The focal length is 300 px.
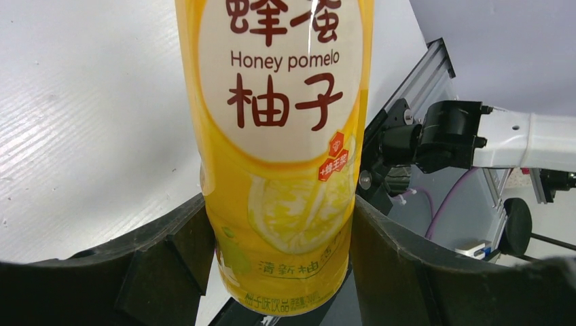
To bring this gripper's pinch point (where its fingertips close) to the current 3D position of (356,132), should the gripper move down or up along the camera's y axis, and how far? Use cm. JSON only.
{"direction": "up", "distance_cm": 2.7}

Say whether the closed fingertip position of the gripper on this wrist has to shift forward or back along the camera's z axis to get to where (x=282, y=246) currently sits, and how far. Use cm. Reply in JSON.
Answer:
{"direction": "back", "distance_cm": 4.8}

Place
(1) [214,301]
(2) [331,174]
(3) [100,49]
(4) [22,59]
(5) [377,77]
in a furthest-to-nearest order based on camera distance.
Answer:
(5) [377,77] → (1) [214,301] → (3) [100,49] → (4) [22,59] → (2) [331,174]

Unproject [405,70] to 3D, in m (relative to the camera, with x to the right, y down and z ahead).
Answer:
(0.211, -0.178, 0.543)

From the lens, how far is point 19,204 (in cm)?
21.9

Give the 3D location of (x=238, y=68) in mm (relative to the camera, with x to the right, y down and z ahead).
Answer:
(-13, -25, 74)

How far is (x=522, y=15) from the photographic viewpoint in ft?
1.720

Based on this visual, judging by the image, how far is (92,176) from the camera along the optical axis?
9.72 inches

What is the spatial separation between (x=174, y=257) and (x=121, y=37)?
9.84 inches

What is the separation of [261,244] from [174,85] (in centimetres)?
24.1

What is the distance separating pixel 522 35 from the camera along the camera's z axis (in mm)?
545

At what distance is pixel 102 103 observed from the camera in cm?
25.2

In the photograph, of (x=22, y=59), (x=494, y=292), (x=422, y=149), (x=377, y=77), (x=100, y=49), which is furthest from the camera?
(x=377, y=77)

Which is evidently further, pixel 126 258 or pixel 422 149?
pixel 422 149

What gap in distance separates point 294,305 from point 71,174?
0.223m

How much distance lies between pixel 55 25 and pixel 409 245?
30.1 centimetres

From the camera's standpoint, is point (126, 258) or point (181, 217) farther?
point (181, 217)

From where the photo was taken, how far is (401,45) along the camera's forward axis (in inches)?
21.08

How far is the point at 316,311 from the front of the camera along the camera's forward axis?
0.396 metres

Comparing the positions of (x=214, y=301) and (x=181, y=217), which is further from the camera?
(x=214, y=301)

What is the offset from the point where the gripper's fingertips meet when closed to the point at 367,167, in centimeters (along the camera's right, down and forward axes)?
(12.2, -1.5, 31.1)

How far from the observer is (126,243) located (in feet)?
0.271

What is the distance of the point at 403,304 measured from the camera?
0.071 m

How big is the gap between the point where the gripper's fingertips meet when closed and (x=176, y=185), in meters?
0.177

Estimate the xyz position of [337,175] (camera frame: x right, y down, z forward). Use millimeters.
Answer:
(14, 3, 93)

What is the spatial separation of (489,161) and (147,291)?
1.315ft
